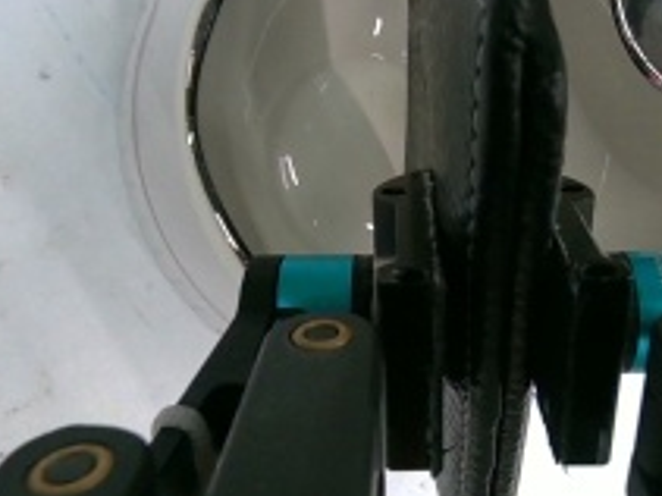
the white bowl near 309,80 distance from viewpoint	22 centimetres
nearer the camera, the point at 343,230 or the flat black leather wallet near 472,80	the flat black leather wallet near 472,80
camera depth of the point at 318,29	21 centimetres
